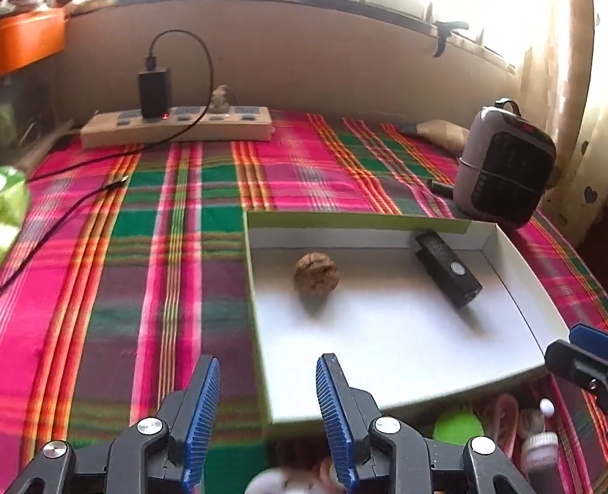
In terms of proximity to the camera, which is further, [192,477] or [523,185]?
[523,185]

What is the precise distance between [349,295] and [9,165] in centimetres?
46.5

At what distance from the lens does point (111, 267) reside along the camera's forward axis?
0.21 meters

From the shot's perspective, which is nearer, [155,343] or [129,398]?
[129,398]

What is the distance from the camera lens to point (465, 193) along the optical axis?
0.34 metres

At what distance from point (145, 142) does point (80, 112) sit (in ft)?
0.73

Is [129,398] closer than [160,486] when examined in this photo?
No

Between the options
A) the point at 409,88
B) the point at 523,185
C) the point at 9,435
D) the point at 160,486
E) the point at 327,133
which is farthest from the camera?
the point at 409,88

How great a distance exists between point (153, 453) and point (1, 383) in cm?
15.8

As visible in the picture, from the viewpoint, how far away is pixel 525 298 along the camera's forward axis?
0.24 m

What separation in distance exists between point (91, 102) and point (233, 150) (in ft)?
1.03

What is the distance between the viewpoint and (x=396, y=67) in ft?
1.72

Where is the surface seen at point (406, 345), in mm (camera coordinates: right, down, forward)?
(68, 62, 199)

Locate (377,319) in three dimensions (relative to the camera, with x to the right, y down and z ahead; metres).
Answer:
(0.050, 0.048, 0.211)

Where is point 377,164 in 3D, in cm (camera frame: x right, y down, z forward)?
(9.8, -10.9, 41.1)

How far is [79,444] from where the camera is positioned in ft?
0.37

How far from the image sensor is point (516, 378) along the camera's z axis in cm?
15.8

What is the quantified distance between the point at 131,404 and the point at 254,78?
0.51m

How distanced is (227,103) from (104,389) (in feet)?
1.27

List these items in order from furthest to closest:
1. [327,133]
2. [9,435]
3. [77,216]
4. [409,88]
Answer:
[409,88] > [327,133] > [77,216] > [9,435]

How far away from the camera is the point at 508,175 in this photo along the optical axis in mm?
306

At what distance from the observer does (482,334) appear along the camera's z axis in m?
0.22

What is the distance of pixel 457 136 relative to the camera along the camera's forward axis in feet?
1.63
